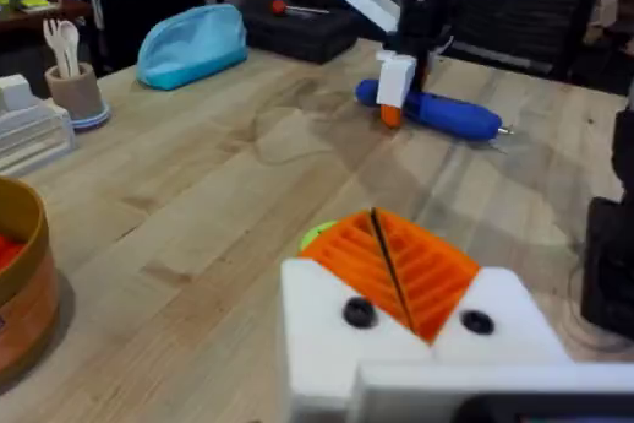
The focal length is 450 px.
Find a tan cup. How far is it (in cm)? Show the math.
Position in the image: (74, 91)
Edge pixels: (53, 97), (97, 85)
Size in pixels = sqrt((97 - 53)^2 + (97 - 85)^2) = 46 px
Physical size: about 5.5 cm
Distance from the camera = focal length * physical size / size in pixels = 450 * 5.5 / 46 = 53.8 cm
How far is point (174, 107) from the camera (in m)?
0.65
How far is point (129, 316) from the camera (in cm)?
35.3
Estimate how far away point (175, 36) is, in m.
0.68
